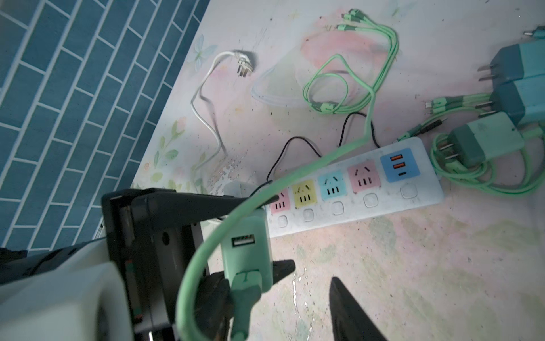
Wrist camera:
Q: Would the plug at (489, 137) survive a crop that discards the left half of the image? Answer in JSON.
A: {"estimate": "yes"}
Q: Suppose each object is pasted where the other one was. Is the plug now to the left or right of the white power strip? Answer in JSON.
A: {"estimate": "left"}
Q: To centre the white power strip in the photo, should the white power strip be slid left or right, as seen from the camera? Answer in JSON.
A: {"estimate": "left"}
